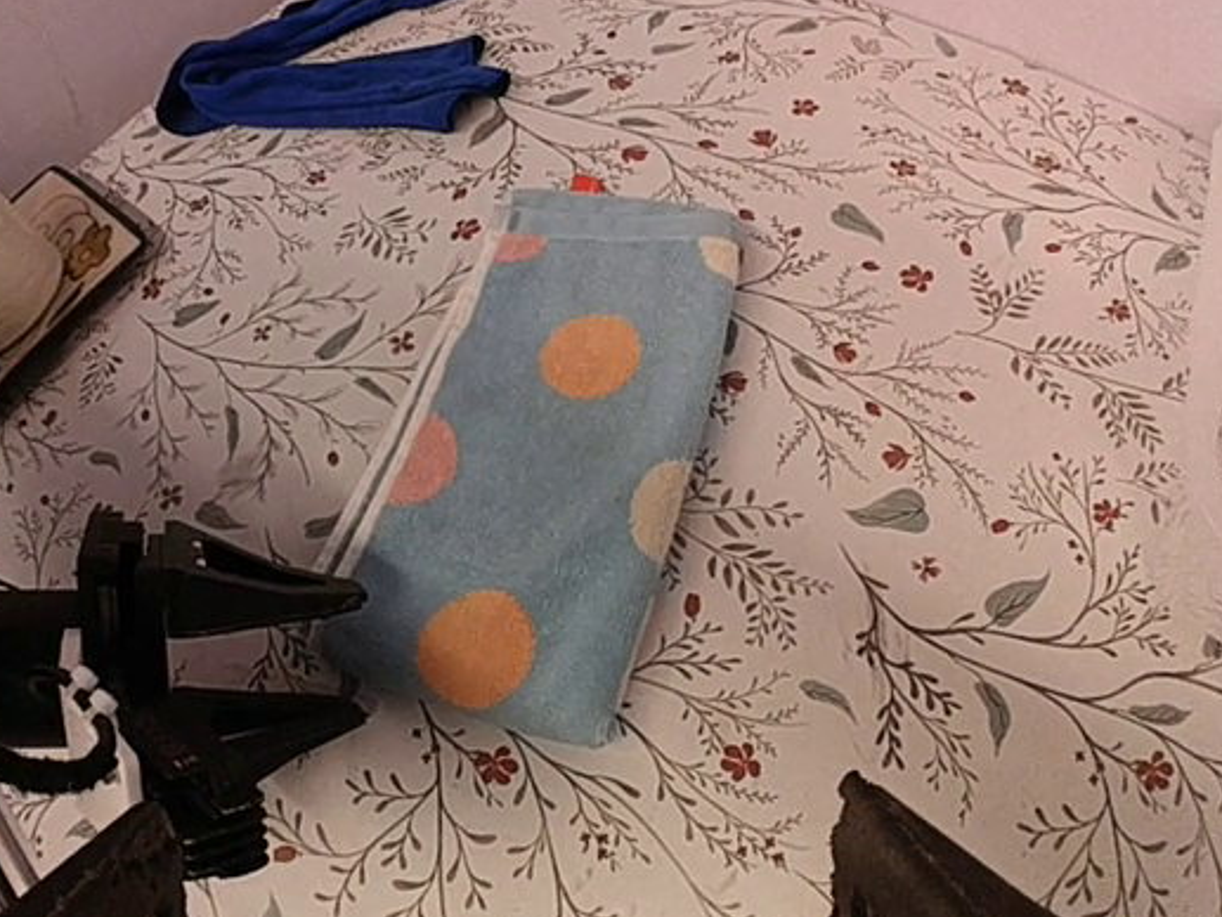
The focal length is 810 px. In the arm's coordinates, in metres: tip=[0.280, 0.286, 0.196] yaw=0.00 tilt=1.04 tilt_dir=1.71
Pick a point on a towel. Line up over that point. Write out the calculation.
Towel: at (502, 535)
Going straight down, the gripper lands at: (636, 877)
Offset right in the picture ≈ -0.040 m
Offset up in the picture ≈ 0.131 m
Picture right, in the arm's axes = (cos(yaw), sin(yaw)) = (cos(0.00), sin(0.00)) = (1.000, 0.000)
Picture up, in the arm's axes = (-sin(yaw), cos(yaw)) = (0.000, 1.000)
Move = offset right · picture right + offset up · picture up = -0.040 · (1.000, 0.000) + 0.131 · (0.000, 1.000) = (-0.040, 0.131) m
Goal = tip + move = (0.280, 0.286) + (-0.040, 0.131) = (0.240, 0.417) m
Distance to move = √((-0.040)² + 0.131²) = 0.137 m
Lined up to begin with (within 0.02 m)? 0.137 ≥ 0.02, so no
